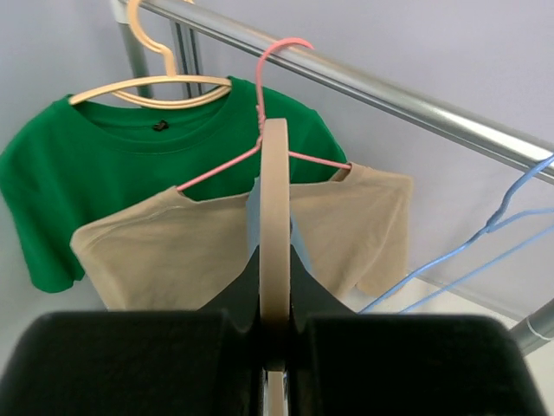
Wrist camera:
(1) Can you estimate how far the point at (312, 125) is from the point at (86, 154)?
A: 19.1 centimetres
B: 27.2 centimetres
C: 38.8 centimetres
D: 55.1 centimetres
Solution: B
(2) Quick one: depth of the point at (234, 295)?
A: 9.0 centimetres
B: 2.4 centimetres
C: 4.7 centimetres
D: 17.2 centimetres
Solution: A
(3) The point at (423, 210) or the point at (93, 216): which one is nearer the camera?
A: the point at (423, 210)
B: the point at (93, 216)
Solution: B
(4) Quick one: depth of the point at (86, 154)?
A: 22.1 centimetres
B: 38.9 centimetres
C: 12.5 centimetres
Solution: B
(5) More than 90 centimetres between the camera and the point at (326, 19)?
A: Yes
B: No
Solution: B
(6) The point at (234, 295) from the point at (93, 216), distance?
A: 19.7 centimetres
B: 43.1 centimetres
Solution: B
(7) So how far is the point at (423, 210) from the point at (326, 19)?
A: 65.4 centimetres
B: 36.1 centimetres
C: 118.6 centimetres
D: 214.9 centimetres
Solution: B
